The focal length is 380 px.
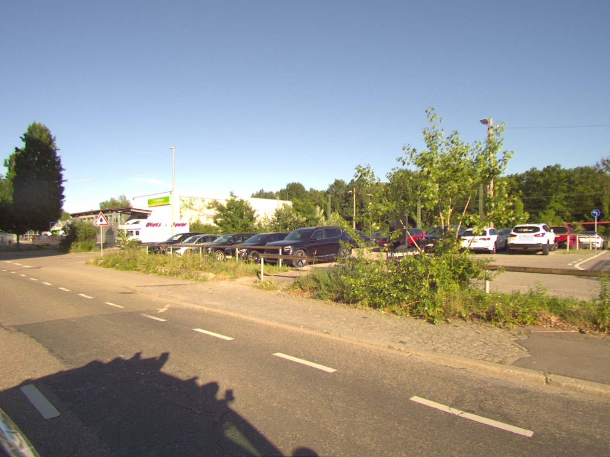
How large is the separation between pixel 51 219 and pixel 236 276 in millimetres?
41534

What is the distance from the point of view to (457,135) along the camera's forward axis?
8024 mm

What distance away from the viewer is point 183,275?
13.6 m

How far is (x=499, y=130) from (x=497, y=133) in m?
0.09

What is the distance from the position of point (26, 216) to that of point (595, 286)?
5091 centimetres

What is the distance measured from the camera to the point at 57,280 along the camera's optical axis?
54.7 ft

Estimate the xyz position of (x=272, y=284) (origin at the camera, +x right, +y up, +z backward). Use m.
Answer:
(-1.04, -1.72, -12.06)

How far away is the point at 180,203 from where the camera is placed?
2237 inches

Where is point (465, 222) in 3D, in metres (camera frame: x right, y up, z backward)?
(3.35, 0.13, -8.02)

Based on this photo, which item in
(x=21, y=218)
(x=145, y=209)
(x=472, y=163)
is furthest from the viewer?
(x=145, y=209)

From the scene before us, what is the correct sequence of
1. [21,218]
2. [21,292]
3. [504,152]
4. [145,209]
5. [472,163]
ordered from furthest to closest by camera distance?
[145,209] → [21,218] → [21,292] → [472,163] → [504,152]

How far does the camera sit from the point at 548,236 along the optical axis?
63.4 feet

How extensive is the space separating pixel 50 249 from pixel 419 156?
49.0m

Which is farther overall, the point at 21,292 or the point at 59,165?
the point at 59,165

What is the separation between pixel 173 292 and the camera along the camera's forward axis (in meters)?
11.8

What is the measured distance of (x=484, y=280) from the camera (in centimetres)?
701

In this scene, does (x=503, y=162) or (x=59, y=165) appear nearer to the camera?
(x=503, y=162)

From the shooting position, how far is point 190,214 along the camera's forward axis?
58.2m

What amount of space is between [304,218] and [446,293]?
3527 centimetres

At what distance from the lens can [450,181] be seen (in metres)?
7.39

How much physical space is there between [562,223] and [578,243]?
2341 centimetres

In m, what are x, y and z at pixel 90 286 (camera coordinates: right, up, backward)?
(-8.00, -2.12, -14.07)

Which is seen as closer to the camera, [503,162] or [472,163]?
[503,162]
